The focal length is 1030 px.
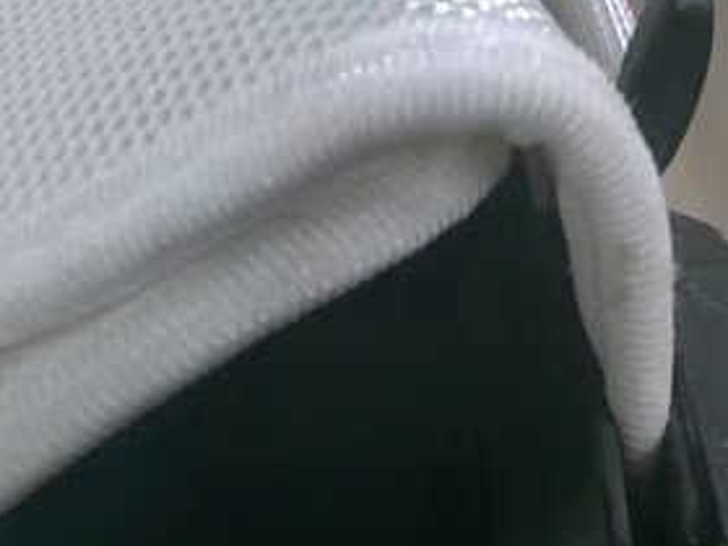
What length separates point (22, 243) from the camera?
0.185 ft

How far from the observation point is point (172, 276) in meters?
0.057

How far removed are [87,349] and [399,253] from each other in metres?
0.017

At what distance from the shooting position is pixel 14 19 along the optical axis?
6.8cm

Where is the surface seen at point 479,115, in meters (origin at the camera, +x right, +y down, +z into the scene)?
(0.006, -0.009, 0.054)

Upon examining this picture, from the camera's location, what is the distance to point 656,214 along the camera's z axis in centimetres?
5.9

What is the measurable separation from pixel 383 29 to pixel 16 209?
0.022 metres

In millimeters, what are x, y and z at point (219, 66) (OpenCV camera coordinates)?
(-8, -12, 58)

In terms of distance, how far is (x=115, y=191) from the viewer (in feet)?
0.182

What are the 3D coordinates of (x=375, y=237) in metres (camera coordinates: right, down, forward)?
(0.001, -0.002, 0.057)

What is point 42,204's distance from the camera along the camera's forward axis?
0.057m

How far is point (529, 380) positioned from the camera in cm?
6.5

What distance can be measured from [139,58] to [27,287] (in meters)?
0.015

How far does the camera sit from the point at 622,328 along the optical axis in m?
0.061

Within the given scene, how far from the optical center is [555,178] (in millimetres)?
59
